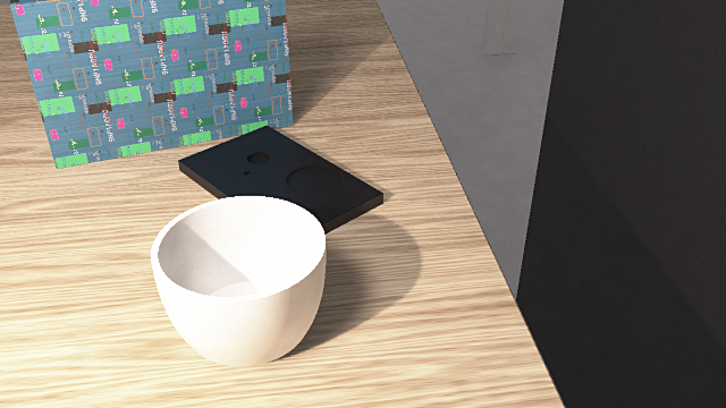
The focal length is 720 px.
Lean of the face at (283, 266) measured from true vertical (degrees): 18
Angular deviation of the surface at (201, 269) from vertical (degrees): 15
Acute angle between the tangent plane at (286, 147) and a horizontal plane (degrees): 0
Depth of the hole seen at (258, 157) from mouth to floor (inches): 0.2
